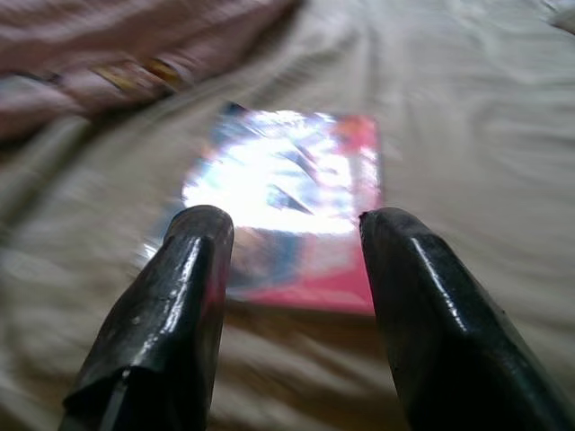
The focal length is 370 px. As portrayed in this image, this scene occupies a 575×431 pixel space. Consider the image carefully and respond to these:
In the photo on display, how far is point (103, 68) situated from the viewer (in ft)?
1.219

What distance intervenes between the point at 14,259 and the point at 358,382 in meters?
0.240

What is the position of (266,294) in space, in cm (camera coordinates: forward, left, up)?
(21.9, 1.3, -4.8)

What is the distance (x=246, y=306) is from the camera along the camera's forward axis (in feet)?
0.719

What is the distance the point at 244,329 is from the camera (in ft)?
0.703

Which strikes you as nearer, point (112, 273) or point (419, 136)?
point (112, 273)

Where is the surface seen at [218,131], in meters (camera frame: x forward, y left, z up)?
(0.339, 0.065, 0.077)

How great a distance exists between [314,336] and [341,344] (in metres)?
0.016

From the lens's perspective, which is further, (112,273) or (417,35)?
(417,35)

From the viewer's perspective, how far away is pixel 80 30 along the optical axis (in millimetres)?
381

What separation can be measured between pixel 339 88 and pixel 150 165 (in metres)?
0.231

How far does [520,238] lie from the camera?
0.868ft

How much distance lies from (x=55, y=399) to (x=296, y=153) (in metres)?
0.236

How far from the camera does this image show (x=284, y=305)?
21.7 cm

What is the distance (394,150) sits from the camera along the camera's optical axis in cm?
33.9

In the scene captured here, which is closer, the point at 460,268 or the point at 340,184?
the point at 460,268

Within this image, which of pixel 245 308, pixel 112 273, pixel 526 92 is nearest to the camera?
pixel 245 308

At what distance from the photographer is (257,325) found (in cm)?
21.5

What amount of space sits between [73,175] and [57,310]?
0.446 feet

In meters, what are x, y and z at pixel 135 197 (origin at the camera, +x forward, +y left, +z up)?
(0.292, 0.123, 0.013)

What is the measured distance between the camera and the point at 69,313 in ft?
0.735

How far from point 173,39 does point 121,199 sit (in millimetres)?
219

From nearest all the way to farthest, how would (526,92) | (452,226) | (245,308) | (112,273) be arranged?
(245,308) → (112,273) → (452,226) → (526,92)
